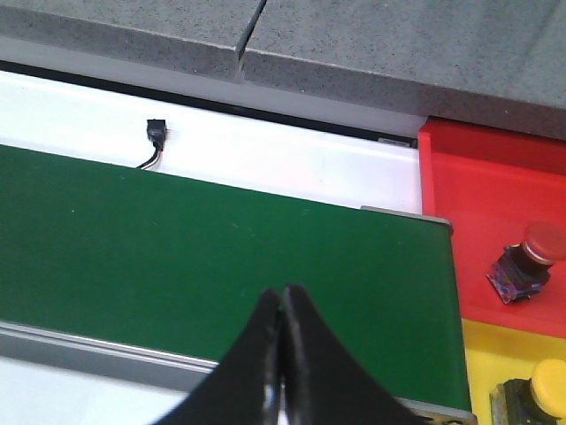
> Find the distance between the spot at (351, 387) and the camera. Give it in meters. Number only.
0.07
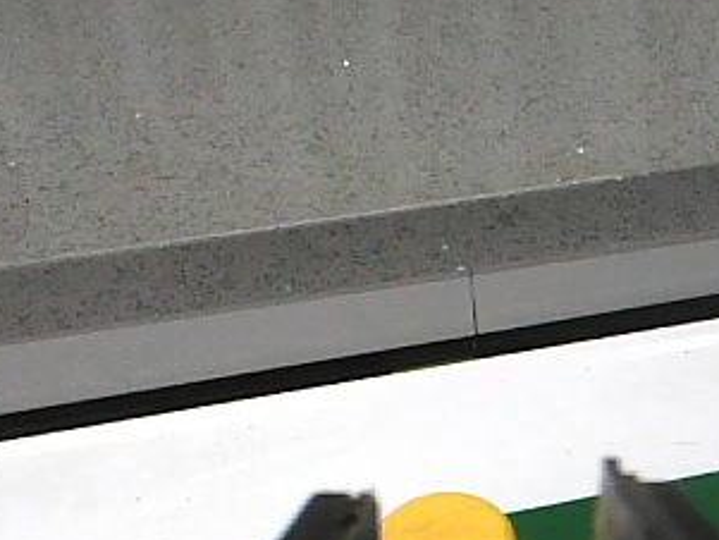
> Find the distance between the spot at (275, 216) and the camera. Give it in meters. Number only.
0.56
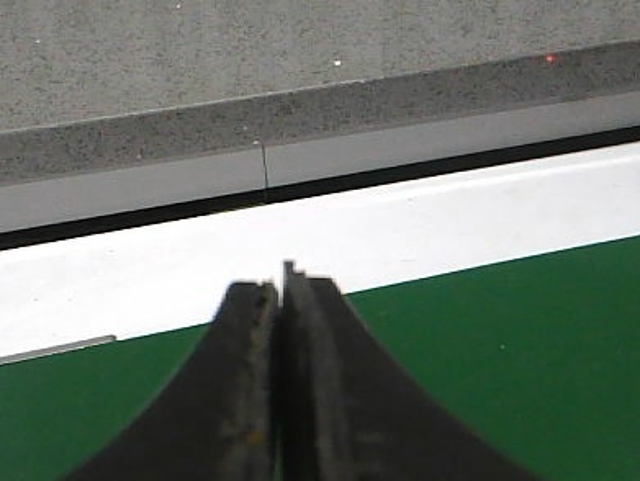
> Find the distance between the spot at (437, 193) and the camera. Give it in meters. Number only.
0.61
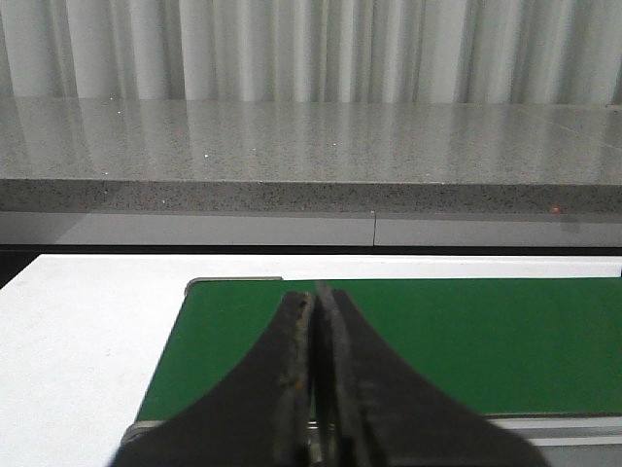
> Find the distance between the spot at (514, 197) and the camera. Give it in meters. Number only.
0.57
